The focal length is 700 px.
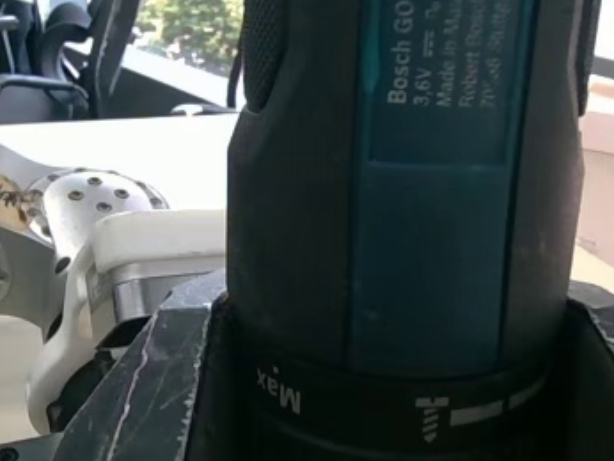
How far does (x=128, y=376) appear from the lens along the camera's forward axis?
6.8 cm

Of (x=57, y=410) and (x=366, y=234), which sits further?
(x=57, y=410)

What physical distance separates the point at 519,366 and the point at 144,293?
130mm

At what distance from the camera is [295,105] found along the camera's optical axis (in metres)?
0.065

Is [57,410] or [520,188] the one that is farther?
[57,410]

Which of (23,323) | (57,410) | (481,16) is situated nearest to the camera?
(481,16)

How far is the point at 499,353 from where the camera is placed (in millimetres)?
69

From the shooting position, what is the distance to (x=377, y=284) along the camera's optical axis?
6.5 centimetres

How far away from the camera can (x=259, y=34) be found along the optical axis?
6.6 centimetres

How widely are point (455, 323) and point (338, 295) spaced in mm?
12

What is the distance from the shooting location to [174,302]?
0.082 m

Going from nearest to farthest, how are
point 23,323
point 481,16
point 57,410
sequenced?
point 481,16, point 57,410, point 23,323

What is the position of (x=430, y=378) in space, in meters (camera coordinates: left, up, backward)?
(-0.012, -0.014, -0.068)

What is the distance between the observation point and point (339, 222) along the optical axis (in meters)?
0.065

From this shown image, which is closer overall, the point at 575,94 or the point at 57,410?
the point at 575,94

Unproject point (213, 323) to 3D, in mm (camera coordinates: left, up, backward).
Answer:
(10, -10, -76)

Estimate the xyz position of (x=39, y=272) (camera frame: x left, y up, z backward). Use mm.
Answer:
(104, -16, -276)

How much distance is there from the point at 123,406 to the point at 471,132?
4.0 cm

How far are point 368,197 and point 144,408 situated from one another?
2.8 cm

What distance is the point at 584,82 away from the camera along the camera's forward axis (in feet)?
0.220

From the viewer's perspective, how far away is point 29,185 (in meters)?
0.289

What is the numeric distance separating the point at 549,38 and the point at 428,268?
0.077ft
